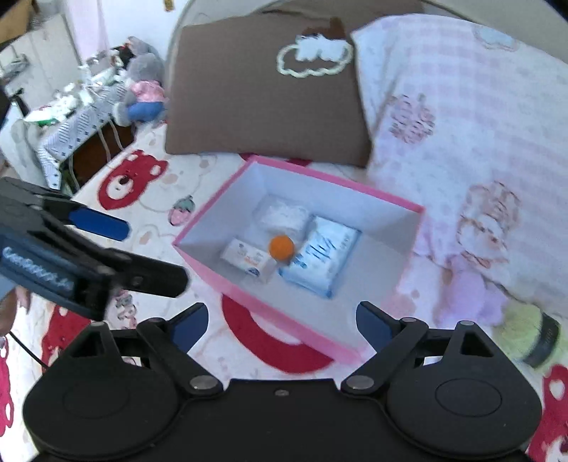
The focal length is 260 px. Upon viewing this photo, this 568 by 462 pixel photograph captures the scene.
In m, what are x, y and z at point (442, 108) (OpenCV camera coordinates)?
(0.214, -0.184, 0.270)

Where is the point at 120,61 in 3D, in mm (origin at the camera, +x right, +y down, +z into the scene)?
(-854, -981, 947)

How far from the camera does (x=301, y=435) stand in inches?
1.61

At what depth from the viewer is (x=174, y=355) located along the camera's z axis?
0.215 ft

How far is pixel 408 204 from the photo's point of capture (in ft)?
1.03

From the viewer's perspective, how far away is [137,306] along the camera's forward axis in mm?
424

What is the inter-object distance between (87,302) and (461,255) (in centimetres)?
42.6

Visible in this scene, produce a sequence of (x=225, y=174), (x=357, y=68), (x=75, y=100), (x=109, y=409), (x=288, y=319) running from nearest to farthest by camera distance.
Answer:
(x=109, y=409), (x=288, y=319), (x=357, y=68), (x=225, y=174), (x=75, y=100)

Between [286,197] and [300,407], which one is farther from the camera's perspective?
[286,197]

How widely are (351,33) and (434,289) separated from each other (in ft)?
1.40

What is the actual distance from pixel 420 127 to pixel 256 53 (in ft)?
1.19

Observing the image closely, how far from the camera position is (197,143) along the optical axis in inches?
24.31

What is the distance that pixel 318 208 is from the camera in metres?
0.44

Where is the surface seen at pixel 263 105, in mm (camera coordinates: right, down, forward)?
(-35, -284, 482)

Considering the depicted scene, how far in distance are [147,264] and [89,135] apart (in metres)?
1.29

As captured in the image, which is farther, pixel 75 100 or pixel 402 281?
pixel 75 100

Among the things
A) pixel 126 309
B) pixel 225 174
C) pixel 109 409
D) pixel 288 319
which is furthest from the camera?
pixel 225 174

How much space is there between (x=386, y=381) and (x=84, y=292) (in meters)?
0.11

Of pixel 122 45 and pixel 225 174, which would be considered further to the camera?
pixel 122 45

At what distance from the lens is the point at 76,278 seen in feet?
0.27

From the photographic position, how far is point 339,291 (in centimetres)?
37.8

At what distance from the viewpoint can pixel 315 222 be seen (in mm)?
431

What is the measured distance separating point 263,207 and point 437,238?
302mm
